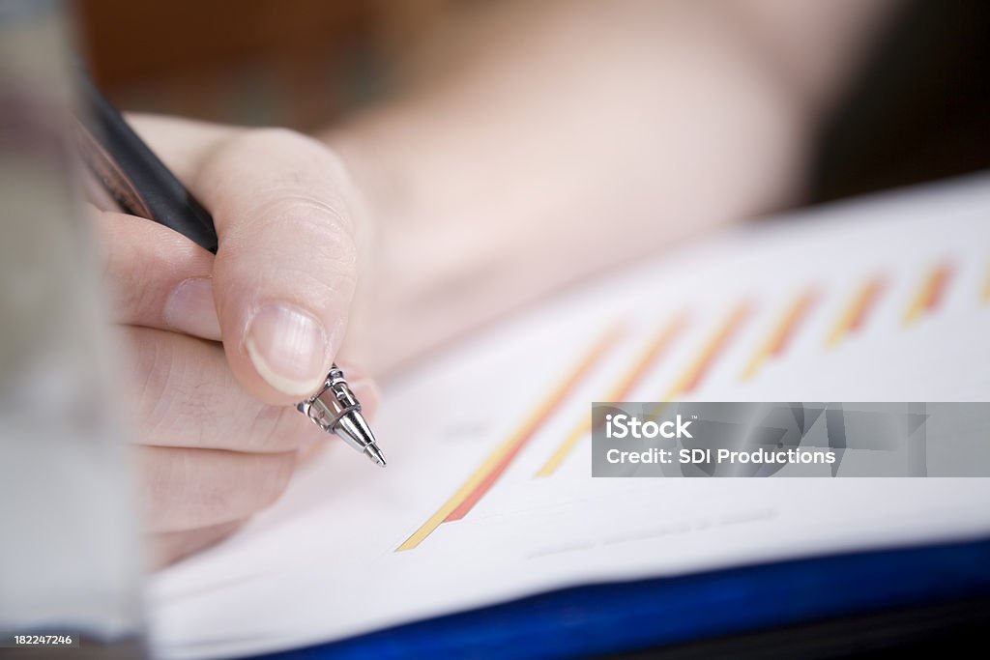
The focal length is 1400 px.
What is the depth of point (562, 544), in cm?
22.0
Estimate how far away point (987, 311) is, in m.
0.278
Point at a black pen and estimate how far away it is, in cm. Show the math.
Position in the image: (198, 225)
Edges: (79, 77), (382, 466)
Span in pixels = sqrt((382 - 79)^2 + (466 - 77)^2) = 493 px
True span: about 7.8 cm
Distance from the camera = focal length * true span / span in pixels = 1400 * 7.8 / 493 = 22.2 cm
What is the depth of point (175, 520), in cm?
22.8
